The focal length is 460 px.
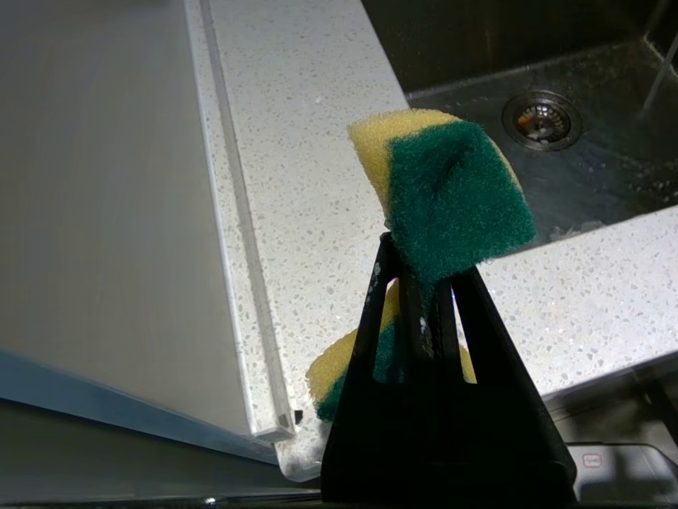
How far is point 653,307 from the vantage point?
294 millimetres

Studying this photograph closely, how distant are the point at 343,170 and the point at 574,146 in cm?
42.8

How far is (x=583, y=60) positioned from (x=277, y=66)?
0.53m

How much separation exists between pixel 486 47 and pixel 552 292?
0.48 meters

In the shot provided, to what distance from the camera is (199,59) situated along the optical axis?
401 millimetres

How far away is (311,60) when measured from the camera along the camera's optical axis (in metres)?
0.45

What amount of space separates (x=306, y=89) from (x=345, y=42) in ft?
0.24

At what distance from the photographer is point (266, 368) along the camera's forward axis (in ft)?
0.88

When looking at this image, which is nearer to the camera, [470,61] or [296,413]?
[296,413]

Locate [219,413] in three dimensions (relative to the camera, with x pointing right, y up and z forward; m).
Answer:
(-0.055, -0.074, 0.216)

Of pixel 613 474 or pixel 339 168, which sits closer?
pixel 339 168

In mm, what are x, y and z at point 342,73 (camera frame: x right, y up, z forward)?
(4, 169, 432)

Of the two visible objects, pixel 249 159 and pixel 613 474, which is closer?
pixel 249 159

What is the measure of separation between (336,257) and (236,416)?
0.467 ft

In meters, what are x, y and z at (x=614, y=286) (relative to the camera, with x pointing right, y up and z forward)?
(0.195, -0.023, 0.305)

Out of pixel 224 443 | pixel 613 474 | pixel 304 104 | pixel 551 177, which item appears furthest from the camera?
pixel 613 474

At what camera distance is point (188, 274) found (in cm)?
23.9

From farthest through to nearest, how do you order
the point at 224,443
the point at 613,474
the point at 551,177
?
1. the point at 613,474
2. the point at 551,177
3. the point at 224,443

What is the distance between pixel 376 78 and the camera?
0.42m

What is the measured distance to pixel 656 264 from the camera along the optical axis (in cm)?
31.2

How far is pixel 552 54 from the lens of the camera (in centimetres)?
68.7

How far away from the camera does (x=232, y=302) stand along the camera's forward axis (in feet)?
0.94

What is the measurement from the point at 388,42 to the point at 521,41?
0.21 metres
